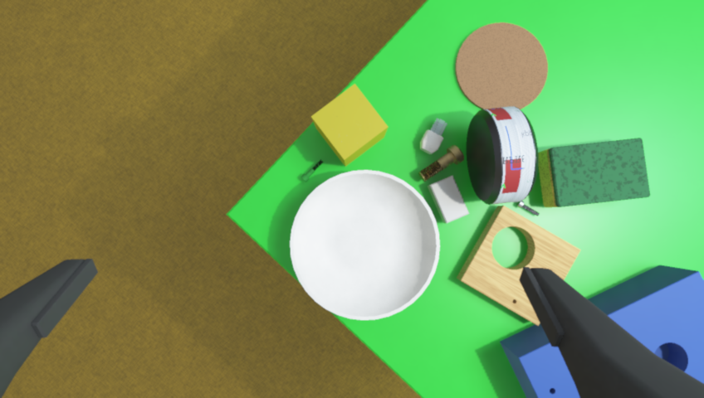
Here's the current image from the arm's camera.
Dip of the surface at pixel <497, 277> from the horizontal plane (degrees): 0°
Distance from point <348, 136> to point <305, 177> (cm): 6.8 centimetres
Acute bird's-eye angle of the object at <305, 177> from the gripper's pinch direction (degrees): 47°
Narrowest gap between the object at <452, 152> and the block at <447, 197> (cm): 0.5 centimetres
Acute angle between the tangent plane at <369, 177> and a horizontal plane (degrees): 60°
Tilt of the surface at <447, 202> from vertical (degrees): 90°
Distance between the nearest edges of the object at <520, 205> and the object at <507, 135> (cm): 2.1 centimetres
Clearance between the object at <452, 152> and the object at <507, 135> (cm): 0.4 centimetres
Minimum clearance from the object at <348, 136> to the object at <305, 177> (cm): 1.5 centimetres
